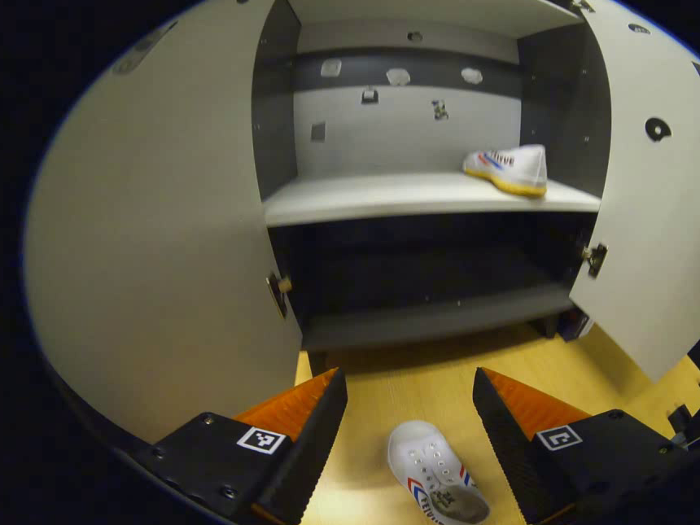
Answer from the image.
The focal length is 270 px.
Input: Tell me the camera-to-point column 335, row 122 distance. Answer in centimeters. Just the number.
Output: 44.9
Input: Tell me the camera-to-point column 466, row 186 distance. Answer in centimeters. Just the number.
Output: 31.8
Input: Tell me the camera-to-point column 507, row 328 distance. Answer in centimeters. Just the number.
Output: 43.4
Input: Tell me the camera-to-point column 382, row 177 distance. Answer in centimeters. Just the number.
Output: 39.0
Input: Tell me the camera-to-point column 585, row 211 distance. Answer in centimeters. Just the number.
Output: 27.5
